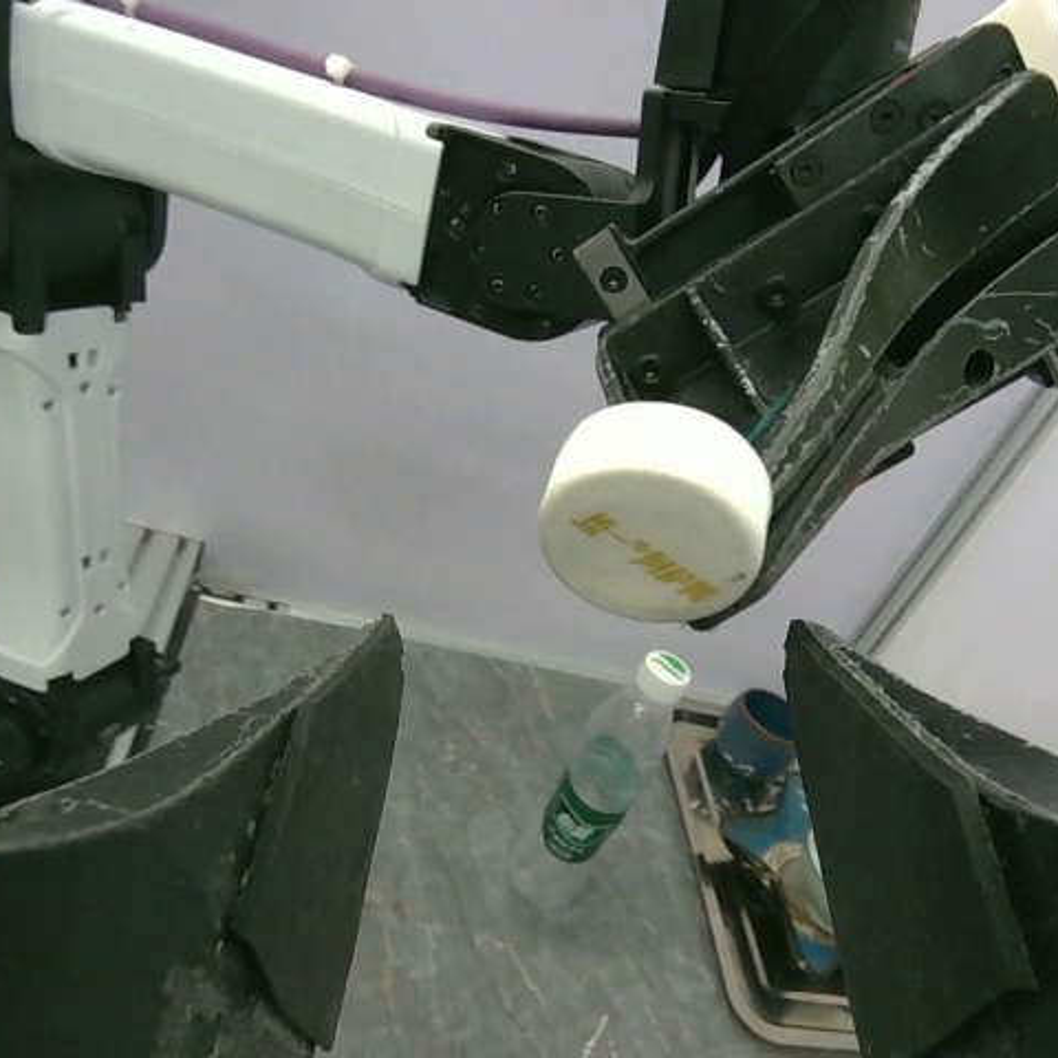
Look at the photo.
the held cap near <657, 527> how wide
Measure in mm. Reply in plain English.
Side to side, the width of the held cap near <657, 527> is about 27 millimetres.
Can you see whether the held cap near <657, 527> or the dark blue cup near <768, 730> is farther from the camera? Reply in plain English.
Comparing the dark blue cup near <768, 730> and the held cap near <657, 527>, the more distant object is the dark blue cup.
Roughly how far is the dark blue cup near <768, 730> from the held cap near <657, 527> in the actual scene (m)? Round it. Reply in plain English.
The straight-line distance between the dark blue cup near <768, 730> and the held cap near <657, 527> is 0.81 metres.
